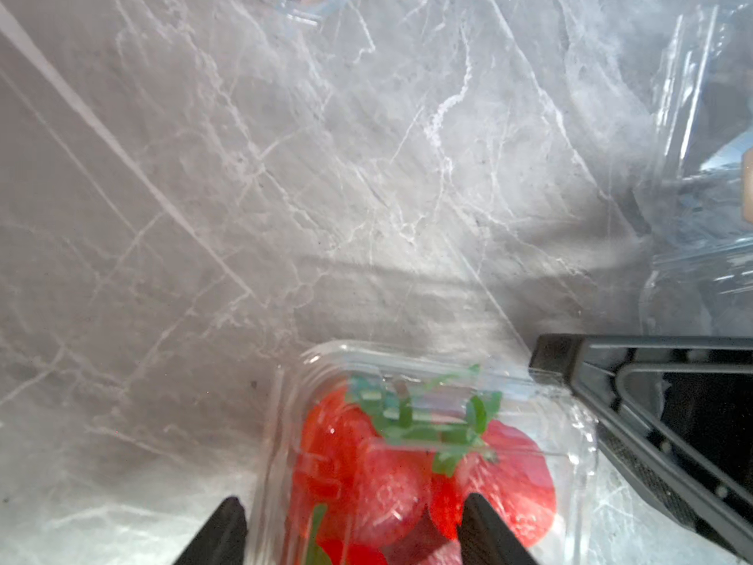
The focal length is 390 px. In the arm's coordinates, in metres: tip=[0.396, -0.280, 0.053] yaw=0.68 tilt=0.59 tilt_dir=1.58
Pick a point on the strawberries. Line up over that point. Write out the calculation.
Strawberries: pixel (378, 495)
Where the gripper would land: (359, 516)
Error right in the picture ≈ 0.001 m
Error up in the picture ≈ 0.008 m
Picture right, in the arm's axes = (cos(yaw), sin(yaw)) = (cos(0.68), sin(0.68)) = (0.778, 0.629)
Picture up, in the arm's axes = (-sin(yaw), cos(yaw)) = (-0.629, 0.778)
Move = error right × picture right + error up × picture up = 0.001 × (0.778, 0.629) + 0.008 × (-0.629, 0.778) = (-0.004, 0.007) m
Goal = tip + move = (0.396, -0.280) + (-0.004, 0.007) = (0.392, -0.273) m
Length of the move = √((-0.004)² + 0.007²) = 0.008 m
Already lined up (within 0.02 m)? 0.008 < 0.02, so yes
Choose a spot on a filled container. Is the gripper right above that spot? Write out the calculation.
Filled container: pixel (413, 354)
Where the gripper would land: (359, 516)
Error right in the picture ≈ 0.036 m
Error up in the picture ≈ 0.030 m
Picture right, in the arm's axes = (cos(yaw), sin(yaw)) = (cos(0.68), sin(0.68)) = (0.778, 0.629)
Picture up, in the arm's axes = (-sin(yaw), cos(yaw)) = (-0.629, 0.778)
Move = error right × picture right + error up × picture up = 0.036 × (0.778, 0.629) + 0.030 × (-0.629, 0.778) = (0.009, 0.046) m
Goal = tip + move = (0.396, -0.280) + (0.009, 0.046) = (0.405, -0.234) m
Length of the move = √(0.009² + 0.046²) = 0.047 m
Lined up (within 0.02 m)? 0.047 ≥ 0.02, so no
